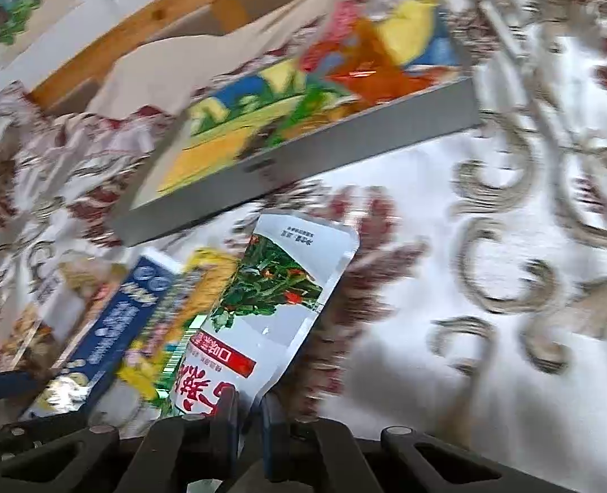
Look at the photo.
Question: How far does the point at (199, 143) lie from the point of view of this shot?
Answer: 51.1 centimeters

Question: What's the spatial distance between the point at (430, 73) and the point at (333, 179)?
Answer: 11.1 centimeters

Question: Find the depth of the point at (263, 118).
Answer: 46.2 centimeters

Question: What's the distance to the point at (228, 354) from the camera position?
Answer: 15.0 centimeters

